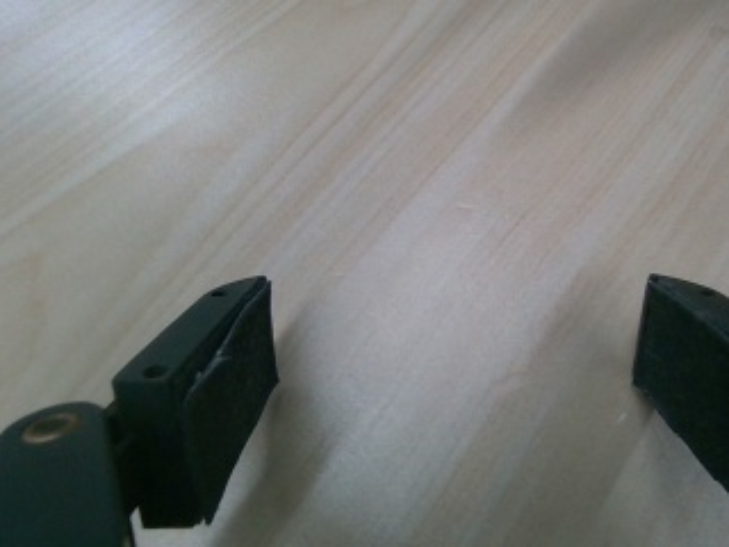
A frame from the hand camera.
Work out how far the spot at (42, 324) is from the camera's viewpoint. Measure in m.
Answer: 0.13
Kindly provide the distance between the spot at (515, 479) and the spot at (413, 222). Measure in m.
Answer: 0.06
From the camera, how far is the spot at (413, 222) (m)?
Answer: 0.13
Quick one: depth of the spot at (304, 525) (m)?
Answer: 0.10
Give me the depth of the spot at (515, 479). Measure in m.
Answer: 0.10
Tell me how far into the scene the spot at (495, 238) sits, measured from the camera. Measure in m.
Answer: 0.12
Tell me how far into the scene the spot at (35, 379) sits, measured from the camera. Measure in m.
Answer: 0.12
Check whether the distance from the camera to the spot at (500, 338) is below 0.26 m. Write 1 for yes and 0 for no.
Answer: 1
